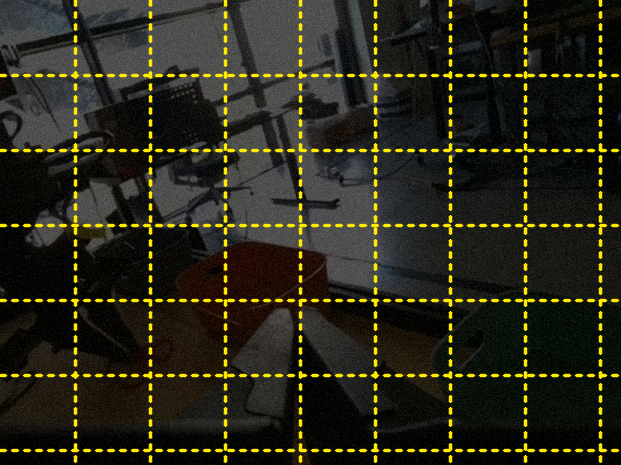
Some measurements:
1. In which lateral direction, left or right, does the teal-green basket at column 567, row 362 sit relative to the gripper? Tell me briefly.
Right, as far as I can tell.
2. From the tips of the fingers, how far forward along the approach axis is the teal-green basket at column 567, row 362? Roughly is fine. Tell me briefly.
140 millimeters along the approach axis.
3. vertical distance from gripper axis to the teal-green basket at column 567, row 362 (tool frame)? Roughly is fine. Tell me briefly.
Just 107 millimeters down.
